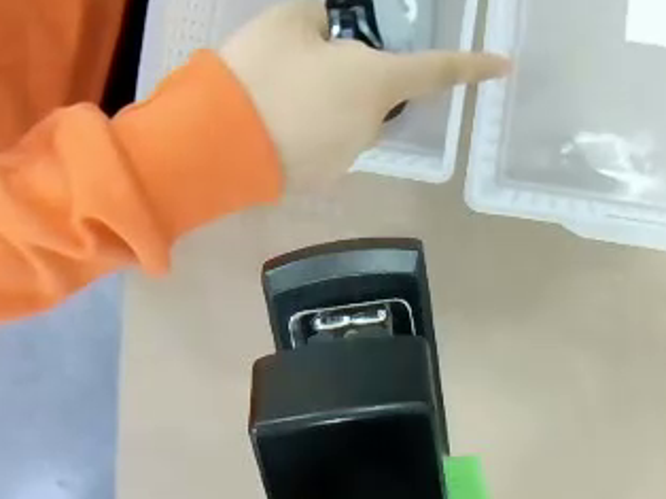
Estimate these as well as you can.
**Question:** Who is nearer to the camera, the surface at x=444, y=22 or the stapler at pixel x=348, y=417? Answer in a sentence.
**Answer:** Depth-wise, of the surface at x=444, y=22 and the stapler at pixel x=348, y=417, the nearer is the stapler at pixel x=348, y=417.

